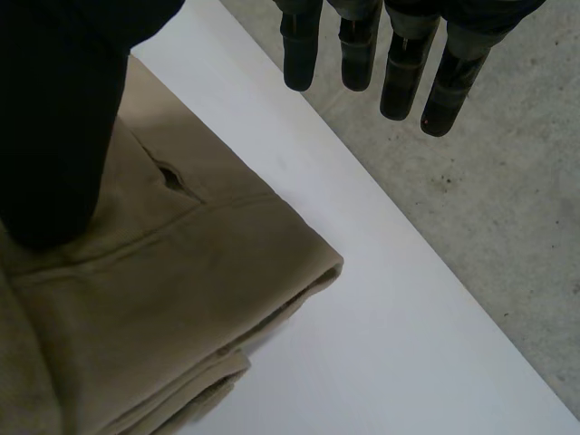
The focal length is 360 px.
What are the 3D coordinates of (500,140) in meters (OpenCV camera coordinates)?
(0.277, -0.097, 0.459)

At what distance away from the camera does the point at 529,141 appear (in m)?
0.444

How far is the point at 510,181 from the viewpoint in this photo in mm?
459

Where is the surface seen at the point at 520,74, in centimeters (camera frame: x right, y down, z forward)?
(29.2, -17.5, 44.1)

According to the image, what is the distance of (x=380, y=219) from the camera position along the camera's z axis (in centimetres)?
45.5

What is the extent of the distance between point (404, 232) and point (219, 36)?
38.4 cm

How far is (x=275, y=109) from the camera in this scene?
47.0cm

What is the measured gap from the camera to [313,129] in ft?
1.671

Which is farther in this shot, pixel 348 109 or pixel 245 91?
pixel 348 109

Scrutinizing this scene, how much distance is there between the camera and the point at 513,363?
420 millimetres

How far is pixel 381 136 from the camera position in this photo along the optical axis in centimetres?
53.5

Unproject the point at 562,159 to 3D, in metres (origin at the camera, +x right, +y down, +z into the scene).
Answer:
(0.335, -0.068, 0.430)

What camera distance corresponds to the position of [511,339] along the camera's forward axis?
0.477 metres

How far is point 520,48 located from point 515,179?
162 mm

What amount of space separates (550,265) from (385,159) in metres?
0.253

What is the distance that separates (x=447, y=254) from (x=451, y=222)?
46mm

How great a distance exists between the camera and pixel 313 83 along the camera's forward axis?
58.1 cm

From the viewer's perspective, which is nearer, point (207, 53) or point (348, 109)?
point (207, 53)

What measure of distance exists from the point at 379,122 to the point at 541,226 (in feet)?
0.833

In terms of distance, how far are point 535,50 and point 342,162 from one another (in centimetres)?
26.8
